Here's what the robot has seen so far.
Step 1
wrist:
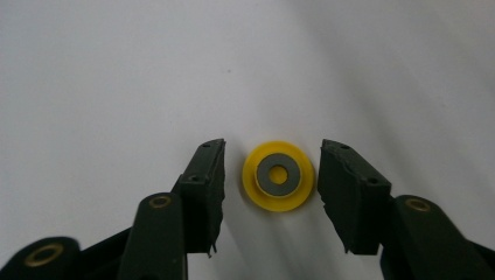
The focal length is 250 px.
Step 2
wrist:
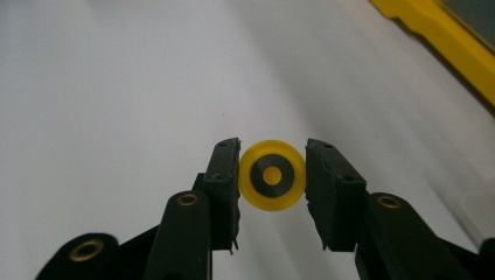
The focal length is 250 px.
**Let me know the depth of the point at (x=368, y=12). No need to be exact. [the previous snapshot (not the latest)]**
14 cm.

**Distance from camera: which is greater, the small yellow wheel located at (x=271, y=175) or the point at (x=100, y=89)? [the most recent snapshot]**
The point at (x=100, y=89).

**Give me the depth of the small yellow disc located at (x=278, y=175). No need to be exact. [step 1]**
11 cm.

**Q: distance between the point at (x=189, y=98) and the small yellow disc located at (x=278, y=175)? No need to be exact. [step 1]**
6 cm.

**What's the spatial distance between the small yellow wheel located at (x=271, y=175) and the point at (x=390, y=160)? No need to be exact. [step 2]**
11 cm.

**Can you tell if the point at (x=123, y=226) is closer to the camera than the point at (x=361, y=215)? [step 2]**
No.

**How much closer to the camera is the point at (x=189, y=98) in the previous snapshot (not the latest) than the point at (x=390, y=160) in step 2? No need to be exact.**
4 cm.

